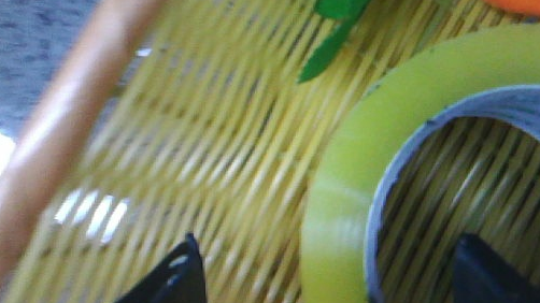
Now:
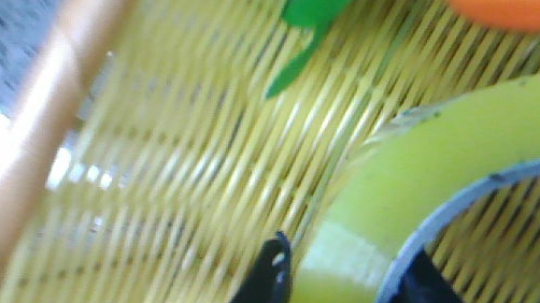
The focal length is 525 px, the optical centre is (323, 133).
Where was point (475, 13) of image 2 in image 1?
[504, 0]
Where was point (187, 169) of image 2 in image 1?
[218, 152]
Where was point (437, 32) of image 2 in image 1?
[465, 27]
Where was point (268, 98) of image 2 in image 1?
[299, 85]
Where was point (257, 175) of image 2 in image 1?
[287, 165]
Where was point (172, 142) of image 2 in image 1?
[205, 122]
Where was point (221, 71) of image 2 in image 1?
[254, 57]
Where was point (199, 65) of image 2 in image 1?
[234, 48]
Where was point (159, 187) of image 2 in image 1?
[192, 169]
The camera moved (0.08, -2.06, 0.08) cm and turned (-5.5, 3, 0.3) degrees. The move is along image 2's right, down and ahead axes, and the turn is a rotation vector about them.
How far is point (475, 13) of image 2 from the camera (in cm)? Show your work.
Match in image 1: (504, 0)
Lens distortion: small
With the camera's turn undone = (504, 0) rotated by (5.5, -3, -0.3) degrees = (478, -53)
Parallax in y = -53 - 13 = -66 px
Pixels from centre = -53 - 133 = -186 px
Depth = (focal length * move down - pixels from centre * move ahead) / parallax = (525 * (-2.06) - (-186) * 0.08) / (-66) = (-1081.5 - (-14.88)) / (-66) = -1066.62 / (-66) = 16.2 cm
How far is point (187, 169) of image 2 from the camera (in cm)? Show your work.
Match in image 1: (218, 152)
Lens distortion: small
With the camera's turn undone = (218, 152) rotated by (5.5, -3, -0.3) degrees = (189, 102)
Parallax in y = 102 - 169 = -67 px
Pixels from centre = 102 - 133 = -31 px
Depth = (focal length * move down - pixels from centre * move ahead) / parallax = (525 * (-2.06) - (-31) * 0.08) / (-67) = (-1081.5 - (-2.48)) / (-67) = -1079.02 / (-67) = 16.1 cm
